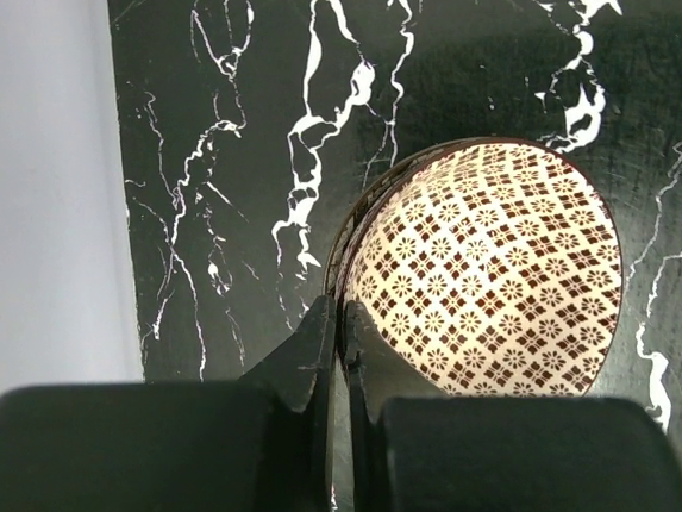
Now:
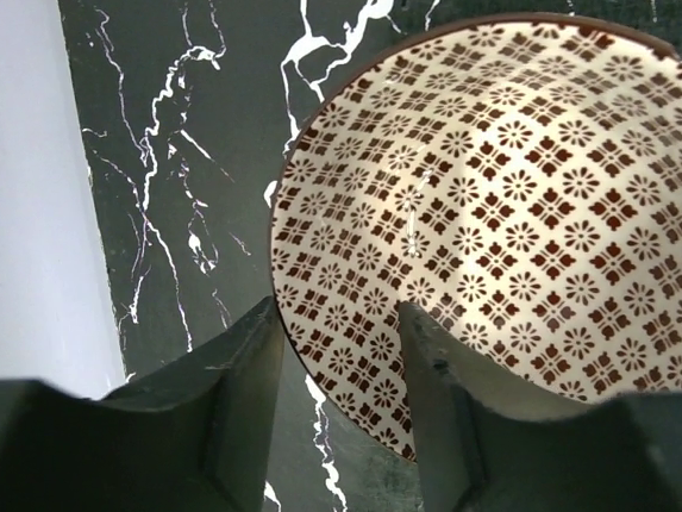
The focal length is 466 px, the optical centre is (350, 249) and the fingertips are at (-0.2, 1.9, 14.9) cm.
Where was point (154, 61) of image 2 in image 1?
[188, 130]
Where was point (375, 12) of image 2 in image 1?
[357, 101]
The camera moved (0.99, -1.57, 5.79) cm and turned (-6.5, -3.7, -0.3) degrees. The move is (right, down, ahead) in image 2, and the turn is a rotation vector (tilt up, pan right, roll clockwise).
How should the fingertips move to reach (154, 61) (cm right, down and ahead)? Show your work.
Match in image 1: (188, 130)
Lens distortion: small
Without the rotation = (188, 130) rotated by (6.5, 3.7, 0.3) degrees = (217, 74)
Parallax in x = 217 - 154 = 63 px
Pixels from centre = 217 - 350 = -133 px
Depth = (focal length * move right - pixels from centre * move ahead) / parallax = (466 * 0.99 - (-133) * 5.79) / 63 = (461.34 - (-770.07)) / 63 = 1231.41 / 63 = 19.5 cm
Right of the camera ≈ -8.3 cm
Down from the camera ≈ -8.0 cm
Offset = (right, down, depth) - fingertips = (-8.3, -8.0, 19.5) - (-0.2, 1.9, 14.9) = (-8.1, -9.9, 4.6) cm
Between the fingers? no
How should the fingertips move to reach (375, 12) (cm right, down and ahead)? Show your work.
Match in image 1: (357, 101)
Lens distortion: small
Without the rotation = (357, 101) rotated by (6.5, 3.7, 0.3) degrees = (389, 40)
Parallax in y = 40 - 12 = 28 px
Pixels from centre = 40 - 249 = -209 px
Depth = (focal length * move down - pixels from centre * move ahead) / parallax = (466 * (-1.57) - (-209) * 5.79) / 28 = (-731.62 - (-1210.11)) / 28 = 478.49 / 28 = 17.1 cm
Right of the camera = (x - centre x) * depth / focal length = (375 - 350) * 17.1 / 466 = 0.9 cm
Down from the camera = (y - centre y) * depth / focal length = (12 - 249) * 17.1 / 466 = -8.7 cm
Offset = (right, down, depth) - fingertips = (0.9, -8.7, 17.1) - (-0.2, 1.9, 14.9) = (1.1, -10.6, 2.2) cm
Between the fingers? no
